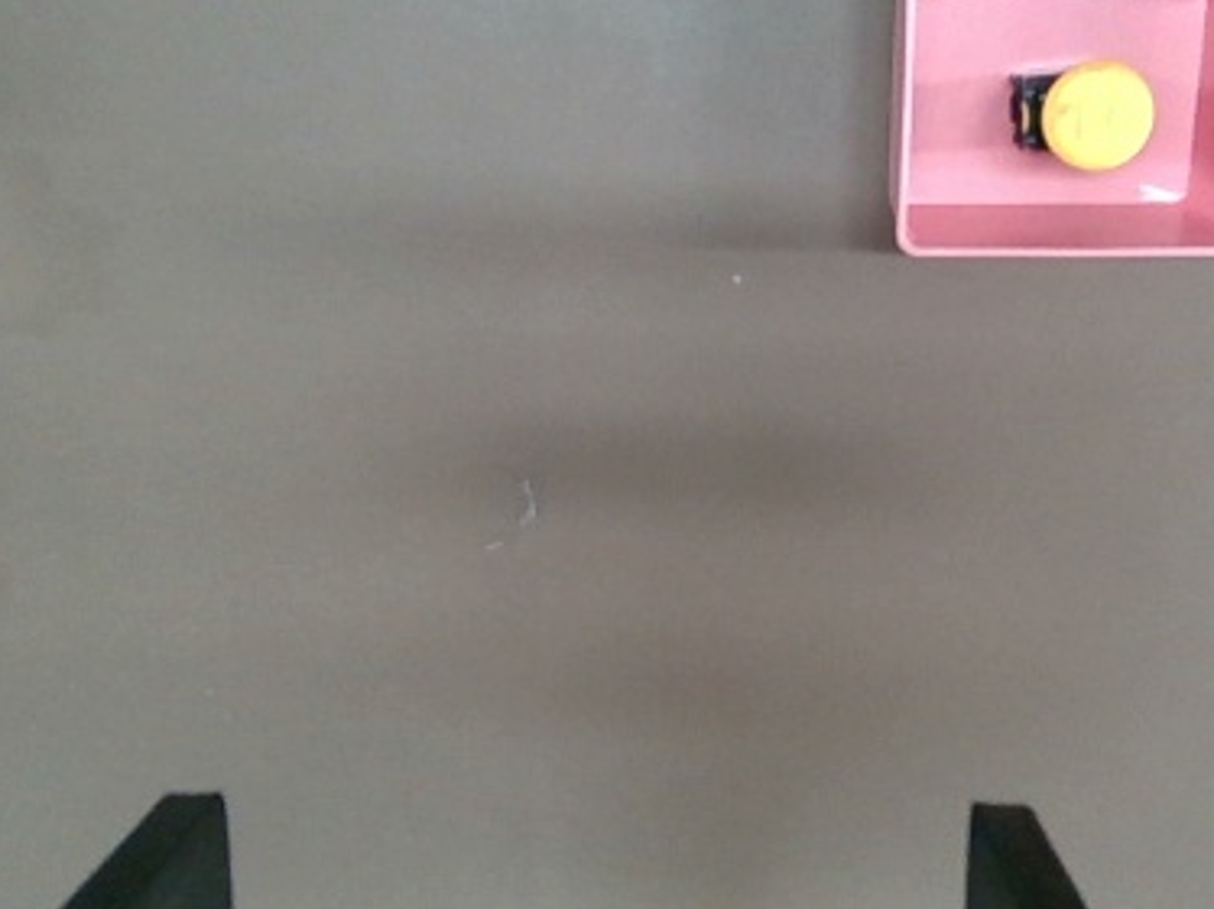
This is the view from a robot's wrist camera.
> Sharing only one half of the picture, left or right, which half would mostly leave out the yellow button at (1098, 105)?
left
> Does the yellow button at (1098, 105) fall inside the right half of the frame?
yes
